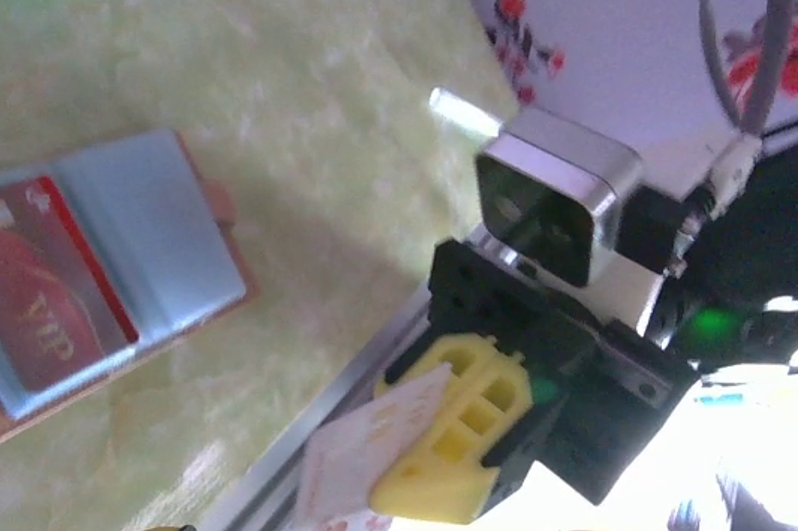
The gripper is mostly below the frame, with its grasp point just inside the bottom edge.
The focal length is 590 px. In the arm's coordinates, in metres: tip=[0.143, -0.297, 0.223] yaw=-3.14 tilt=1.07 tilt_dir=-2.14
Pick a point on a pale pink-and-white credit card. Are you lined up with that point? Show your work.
Pale pink-and-white credit card: at (339, 501)
Going straight down, the gripper lands at: (17, 519)
Offset right in the image ≈ 0.046 m
Offset up in the image ≈ 0.006 m
Image right, in the arm's axes = (cos(yaw), sin(yaw)) = (cos(-3.14), sin(-3.14)) = (-1.000, -0.002)
Image up, in the arm's axes = (-sin(yaw), cos(yaw)) = (0.002, -1.000)
Move = offset right * image right + offset up * image up = 0.046 * (-1.000, -0.002) + 0.006 * (0.002, -1.000) = (-0.046, -0.006) m
Goal = tip + move = (0.143, -0.297) + (-0.046, -0.006) = (0.097, -0.303) m
Length of the move = sqrt((-0.046)^2 + (-0.006)^2) = 0.046 m
Lined up (within 0.02 m)? 0.046 >= 0.02, so no
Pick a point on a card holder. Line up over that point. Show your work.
Card holder: at (114, 262)
Going straight down, the gripper lands at: (17, 519)
Offset right in the image ≈ 0.016 m
Offset up in the image ≈ 0.117 m
Image right, in the arm's axes = (cos(yaw), sin(yaw)) = (cos(-3.14), sin(-3.14)) = (-1.000, -0.002)
Image up, in the arm's axes = (-sin(yaw), cos(yaw)) = (0.002, -1.000)
Move = offset right * image right + offset up * image up = 0.016 * (-1.000, -0.002) + 0.117 * (0.002, -1.000) = (-0.016, -0.117) m
Goal = tip + move = (0.143, -0.297) + (-0.016, -0.117) = (0.127, -0.414) m
Length of the move = sqrt((-0.016)^2 + (-0.117)^2) = 0.118 m
Lined up before the move (within 0.02 m)? 0.118 >= 0.02, so no
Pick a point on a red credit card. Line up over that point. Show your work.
Red credit card: at (32, 284)
Going straight down, the gripper lands at: (17, 519)
Offset right in the image ≈ -0.016 m (as if seen from straight overhead; perspective puts the point's pixel right of the landing spot)
Offset up in the image ≈ 0.095 m
Image right, in the arm's axes = (cos(yaw), sin(yaw)) = (cos(-3.14), sin(-3.14)) = (-1.000, -0.002)
Image up, in the arm's axes = (-sin(yaw), cos(yaw)) = (0.002, -1.000)
Move = offset right * image right + offset up * image up = -0.016 * (-1.000, -0.002) + 0.095 * (0.002, -1.000) = (0.016, -0.095) m
Goal = tip + move = (0.143, -0.297) + (0.016, -0.095) = (0.159, -0.392) m
Length of the move = sqrt(0.016^2 + (-0.095)^2) = 0.096 m
Lined up before the move (within 0.02 m)? 0.096 >= 0.02, so no
